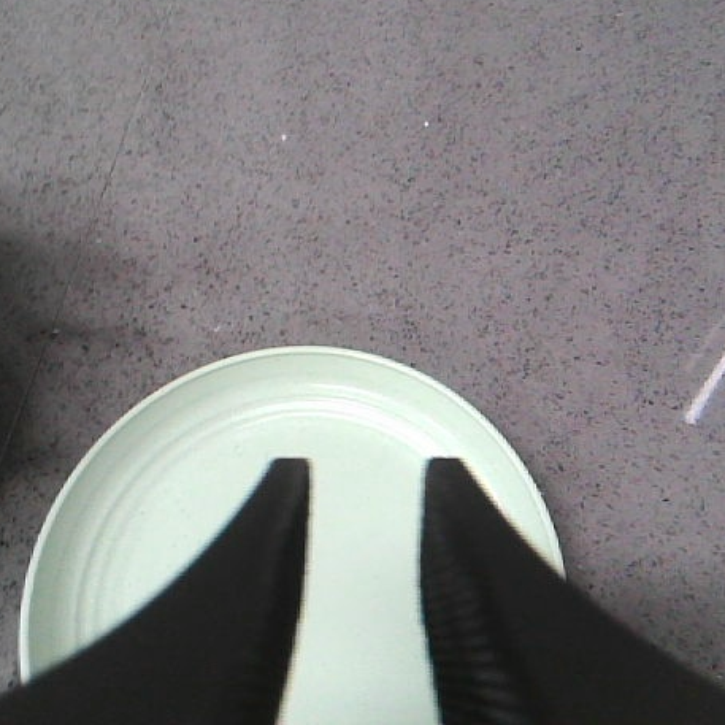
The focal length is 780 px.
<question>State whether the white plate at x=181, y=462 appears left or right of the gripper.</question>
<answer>Left</answer>
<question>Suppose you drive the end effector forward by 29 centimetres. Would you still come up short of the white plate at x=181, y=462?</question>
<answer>No</answer>
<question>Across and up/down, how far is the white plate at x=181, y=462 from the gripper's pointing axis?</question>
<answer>Left: 7.6 centimetres and down: 10.4 centimetres</answer>
